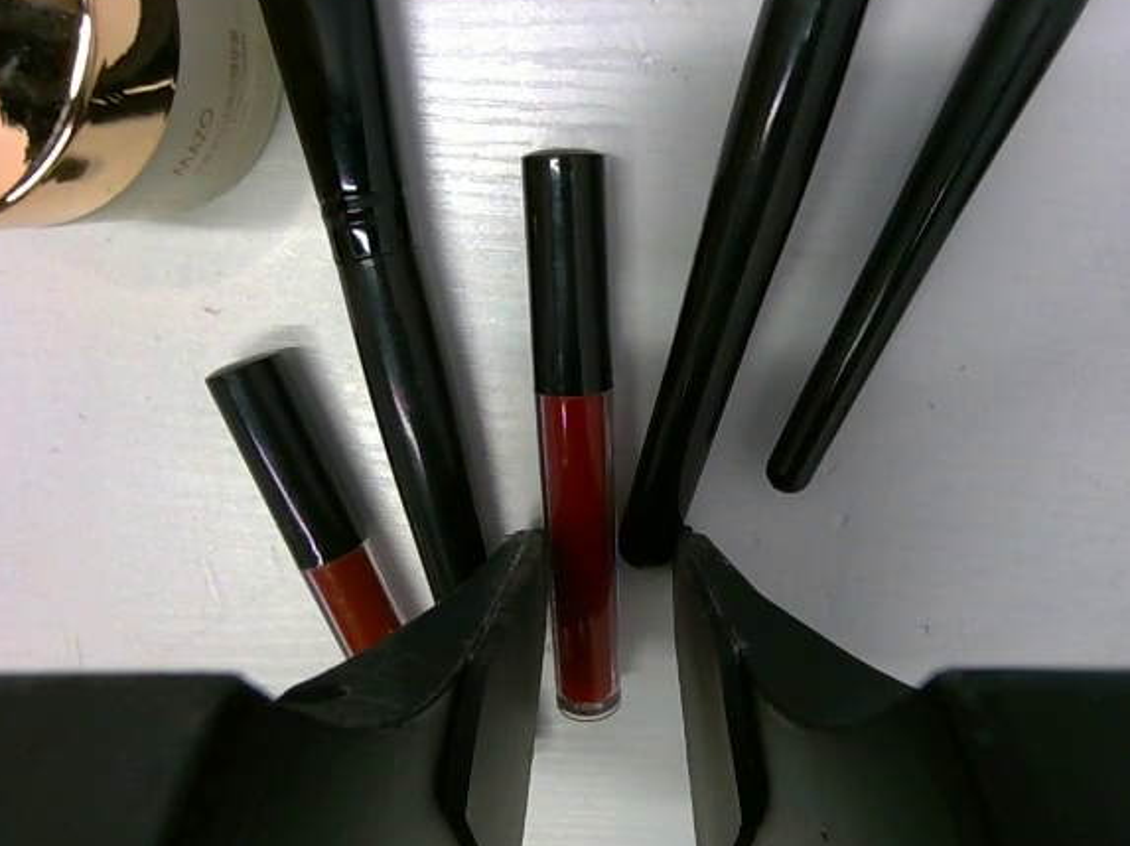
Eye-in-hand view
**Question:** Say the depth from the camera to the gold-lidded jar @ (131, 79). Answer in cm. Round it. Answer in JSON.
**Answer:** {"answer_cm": 9}

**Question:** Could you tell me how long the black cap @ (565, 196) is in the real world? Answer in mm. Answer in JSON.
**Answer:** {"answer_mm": 38}

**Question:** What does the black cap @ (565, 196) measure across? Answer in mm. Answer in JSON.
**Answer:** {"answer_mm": 12}

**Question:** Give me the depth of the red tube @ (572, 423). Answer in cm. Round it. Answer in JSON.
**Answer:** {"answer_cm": 13}

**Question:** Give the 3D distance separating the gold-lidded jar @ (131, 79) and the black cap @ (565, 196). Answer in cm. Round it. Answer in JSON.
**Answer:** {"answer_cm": 6}

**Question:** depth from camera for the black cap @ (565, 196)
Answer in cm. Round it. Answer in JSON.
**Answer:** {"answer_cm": 12}

